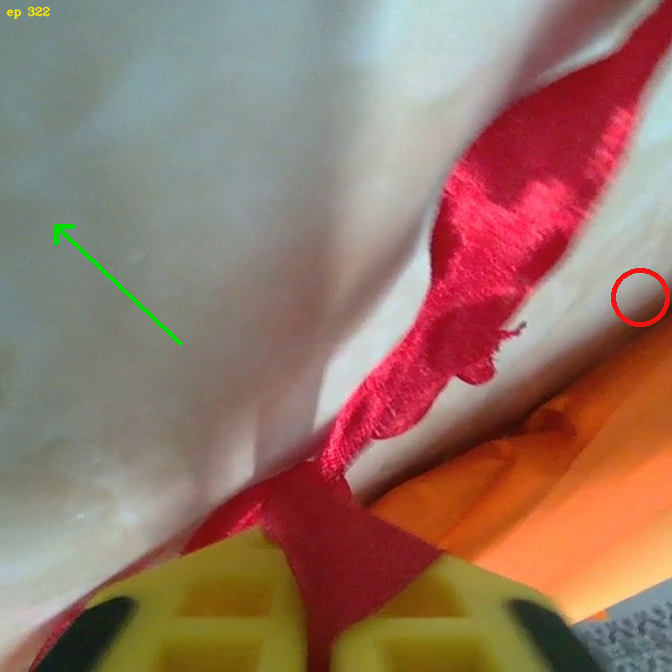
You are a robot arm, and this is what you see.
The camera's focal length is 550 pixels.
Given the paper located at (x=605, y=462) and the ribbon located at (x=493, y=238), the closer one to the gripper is the ribbon.
